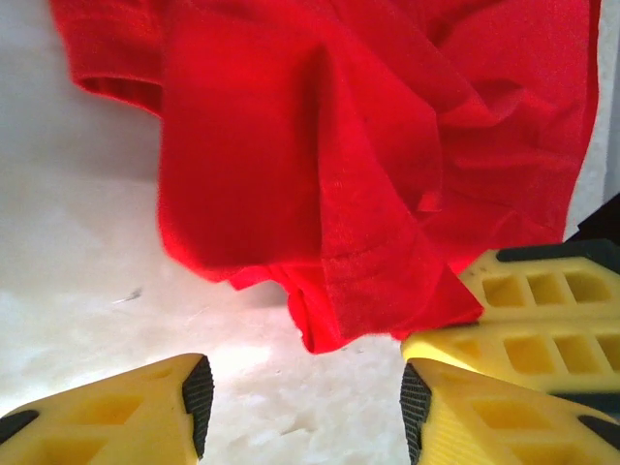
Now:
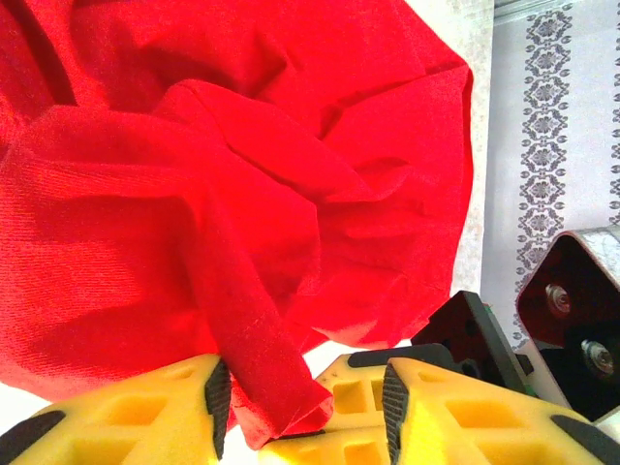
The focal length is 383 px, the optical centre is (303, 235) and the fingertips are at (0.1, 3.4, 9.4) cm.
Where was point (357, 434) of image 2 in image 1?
[517, 327]
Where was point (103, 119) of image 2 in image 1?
out of view
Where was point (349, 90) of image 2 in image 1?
[456, 2]
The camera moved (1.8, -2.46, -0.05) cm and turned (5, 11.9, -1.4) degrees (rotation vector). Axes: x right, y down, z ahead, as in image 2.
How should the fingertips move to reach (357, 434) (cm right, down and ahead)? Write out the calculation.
In image 1: (517, 327)
Lens distortion: small
Corrected for the turn = (517, 327) rotated by (-5, -11.9, 1.4) degrees = (423, 358)
Parallax in y = 358 - 434 = -76 px
Pixels from centre = 358 - 235 = 123 px
Depth = (focal length × move down - pixels from centre × move ahead) / parallax = (383 × (-2.46) - 123 × (-0.05)) / (-76) = (-942.18 - (-6.15)) / (-76) = -936.03 / (-76) = 12.3 cm
Right of the camera = (x - centre x) × depth / focal length = (357 - 303) × 12.3 / 383 = 1.7 cm
Down from the camera = (y - centre y) × depth / focal length = (434 - 235) × 12.3 / 383 = 6.4 cm
From the fingertips = (right, down, depth) - fingertips = (1.7, 6.4, 12.3) - (0.1, 3.4, 9.4) = (1.6, 3.0, 2.9) cm
Between the fingers? no
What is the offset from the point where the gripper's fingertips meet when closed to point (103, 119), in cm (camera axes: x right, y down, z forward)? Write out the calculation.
In image 1: out of view, so can't triangulate
Depth ≈ 10.0 cm
Right of the camera = (x - centre x) × depth / focal length = (103 - 303) × 10.0 / 383 = -5.2 cm
Down from the camera = (y - centre y) × depth / focal length = (119 - 235) × 10.0 / 383 = -3.0 cm
From the fingertips = (right, down, depth) - fingertips = (-5.2, -3.0, 10.0) - (0.1, 3.4, 9.4) = (-5.3, -6.4, 0.6) cm
Between the fingers? no
